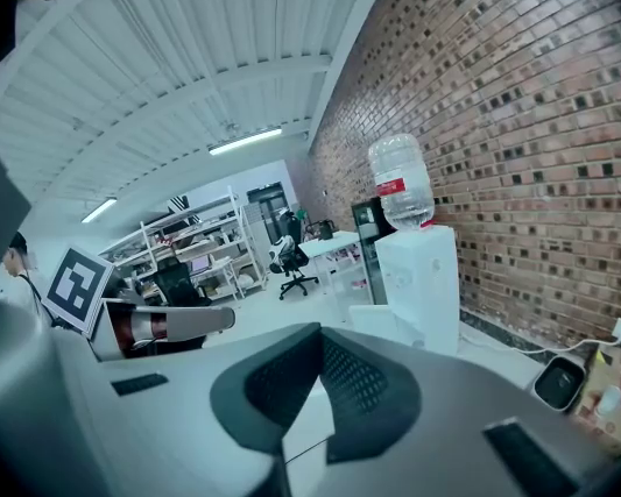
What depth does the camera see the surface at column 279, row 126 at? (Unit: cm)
Depth: 222.8 centimetres.

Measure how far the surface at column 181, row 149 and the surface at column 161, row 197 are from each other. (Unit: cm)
It's about 146.2 centimetres.

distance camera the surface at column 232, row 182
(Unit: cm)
It's roughly 418.1 centimetres from the lens.

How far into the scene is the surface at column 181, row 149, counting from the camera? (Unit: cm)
The surface at column 181, row 149 sits about 241.3 centimetres away.

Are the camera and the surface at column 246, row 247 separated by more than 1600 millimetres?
Yes.

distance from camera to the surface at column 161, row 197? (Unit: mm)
3196 millimetres.

